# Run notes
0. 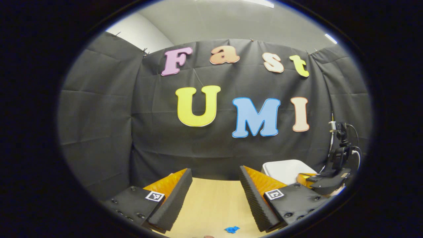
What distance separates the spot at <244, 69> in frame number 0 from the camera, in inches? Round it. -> 29 inches
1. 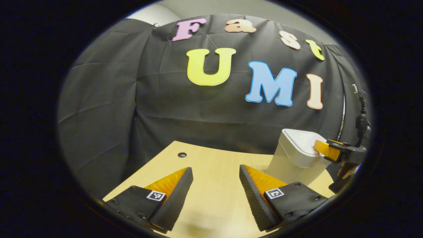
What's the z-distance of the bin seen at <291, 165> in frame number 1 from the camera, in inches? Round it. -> 9 inches
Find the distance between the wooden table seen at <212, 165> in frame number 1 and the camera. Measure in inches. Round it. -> 21 inches
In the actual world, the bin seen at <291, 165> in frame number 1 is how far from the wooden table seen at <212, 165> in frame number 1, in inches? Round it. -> 16 inches
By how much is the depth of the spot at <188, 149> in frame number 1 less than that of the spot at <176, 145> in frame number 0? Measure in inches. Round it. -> 4 inches
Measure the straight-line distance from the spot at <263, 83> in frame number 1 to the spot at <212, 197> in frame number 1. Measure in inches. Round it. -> 31 inches
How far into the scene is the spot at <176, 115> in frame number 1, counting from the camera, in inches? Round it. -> 31 inches
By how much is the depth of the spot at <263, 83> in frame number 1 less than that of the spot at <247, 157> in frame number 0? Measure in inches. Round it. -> 5 inches
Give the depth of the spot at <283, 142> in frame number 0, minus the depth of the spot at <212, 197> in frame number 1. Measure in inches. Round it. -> 15 inches
